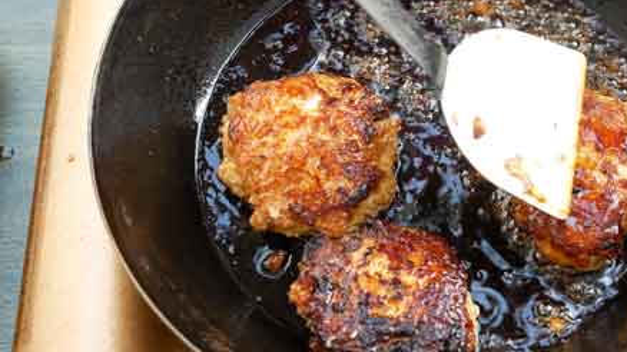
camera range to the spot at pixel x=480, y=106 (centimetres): 52.2
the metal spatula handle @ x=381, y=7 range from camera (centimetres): 49.8
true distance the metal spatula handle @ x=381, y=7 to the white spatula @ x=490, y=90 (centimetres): 5.8
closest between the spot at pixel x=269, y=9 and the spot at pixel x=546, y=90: spot at pixel x=546, y=90
